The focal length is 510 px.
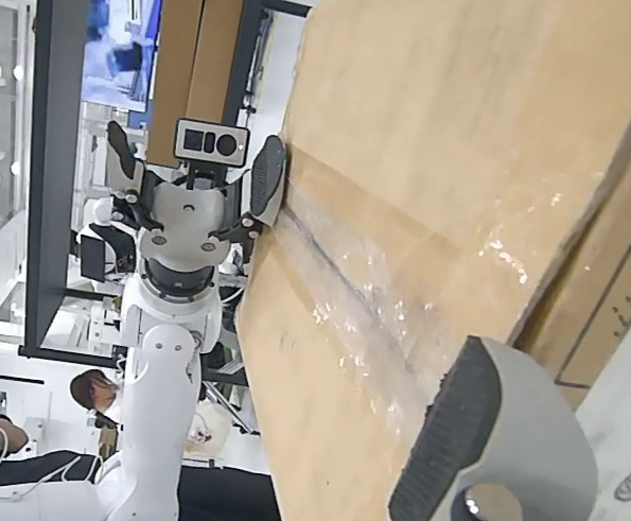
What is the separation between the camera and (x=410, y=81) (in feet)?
0.663

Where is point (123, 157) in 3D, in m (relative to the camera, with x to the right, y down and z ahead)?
(-0.131, -0.068, 0.342)

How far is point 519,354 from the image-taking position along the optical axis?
100 mm

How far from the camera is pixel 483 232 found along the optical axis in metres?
0.144

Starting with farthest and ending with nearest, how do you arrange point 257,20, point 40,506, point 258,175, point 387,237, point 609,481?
point 257,20
point 40,506
point 258,175
point 387,237
point 609,481

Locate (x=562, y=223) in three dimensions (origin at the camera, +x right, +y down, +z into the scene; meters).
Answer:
(0.051, -0.007, 0.119)

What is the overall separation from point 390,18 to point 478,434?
0.193 m

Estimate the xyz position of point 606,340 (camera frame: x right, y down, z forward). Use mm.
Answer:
(64, 19, 124)

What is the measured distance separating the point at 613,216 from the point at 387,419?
0.288ft

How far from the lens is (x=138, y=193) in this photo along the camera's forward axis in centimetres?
36.5

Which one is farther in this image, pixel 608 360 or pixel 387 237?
pixel 387 237

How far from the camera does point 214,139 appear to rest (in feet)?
1.502

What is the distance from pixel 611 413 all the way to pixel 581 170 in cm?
6.1

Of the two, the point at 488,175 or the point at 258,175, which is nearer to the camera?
the point at 488,175

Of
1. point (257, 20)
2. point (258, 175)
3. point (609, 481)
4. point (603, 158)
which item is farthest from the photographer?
point (257, 20)

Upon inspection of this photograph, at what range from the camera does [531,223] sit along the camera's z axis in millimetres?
128

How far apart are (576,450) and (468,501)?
0.070 feet

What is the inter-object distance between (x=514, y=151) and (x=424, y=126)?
2.04 inches

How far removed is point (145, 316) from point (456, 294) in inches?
15.23

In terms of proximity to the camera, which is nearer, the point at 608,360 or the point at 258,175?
the point at 608,360

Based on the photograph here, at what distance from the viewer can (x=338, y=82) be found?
11.20 inches

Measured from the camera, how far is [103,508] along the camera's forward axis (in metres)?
0.577

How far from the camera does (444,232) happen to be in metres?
0.162
